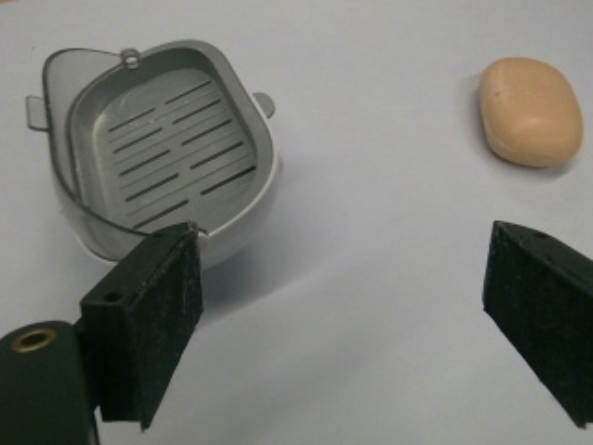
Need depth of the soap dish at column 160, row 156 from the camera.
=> The camera depth at the soap dish at column 160, row 156 is 7.4 inches.
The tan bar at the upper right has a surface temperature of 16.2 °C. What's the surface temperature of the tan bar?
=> The tan bar's surface temperature is 16.2 °C.
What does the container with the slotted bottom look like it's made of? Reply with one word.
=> Plastic
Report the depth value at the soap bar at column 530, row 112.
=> From the lens, the soap bar at column 530, row 112 is about 8.9 inches away.
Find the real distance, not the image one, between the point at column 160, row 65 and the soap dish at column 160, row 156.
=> The distance from the point at column 160, row 65 to the soap dish at column 160, row 156 is 2.3 inches.
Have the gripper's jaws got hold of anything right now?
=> No, the jaws are open and there is nothing between them.
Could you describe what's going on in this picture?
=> A gripper with two dark jaws is open above a pale, plain surface. At the upper left is a grey container with a slotted tray and a see-through lid, and at the upper right lies a smooth, rounded, orange-tan bar that looks like soap.
